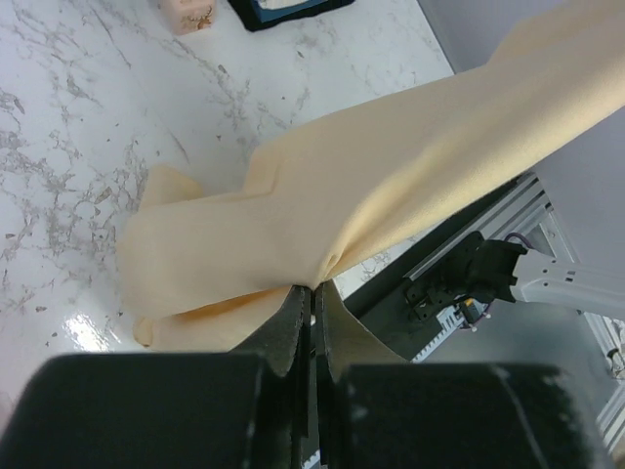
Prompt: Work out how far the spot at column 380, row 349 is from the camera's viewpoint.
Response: Along the camera's viewing axis, the spot at column 380, row 349 is 8 cm out.

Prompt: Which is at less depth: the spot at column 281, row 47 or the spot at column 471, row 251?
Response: Of the two, the spot at column 281, row 47 and the spot at column 471, row 251, the one nearest the camera is the spot at column 281, row 47.

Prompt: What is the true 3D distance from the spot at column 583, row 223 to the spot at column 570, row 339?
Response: The 3D distance between the spot at column 583, row 223 and the spot at column 570, row 339 comes to 24 cm.

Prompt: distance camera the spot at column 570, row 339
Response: From the look of it, the spot at column 570, row 339 is 79 cm from the camera.

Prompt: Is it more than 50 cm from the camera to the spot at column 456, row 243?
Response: yes

